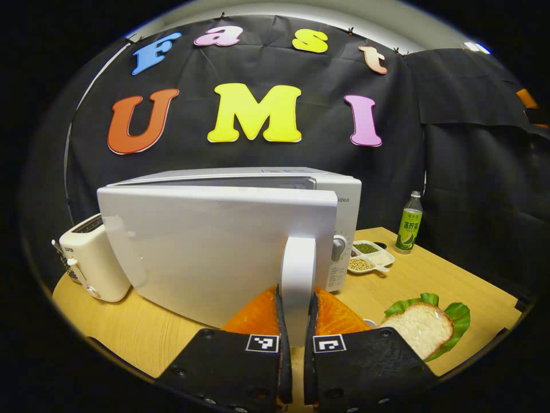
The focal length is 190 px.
The picture puts the spot at <391, 141> at a depth of 70.1 centimetres.
Measured from the camera, the spot at <306, 214> is 13.3 centimetres away.
From where the picture was taken, the spot at <419, 277> is about 31.9 centimetres away.
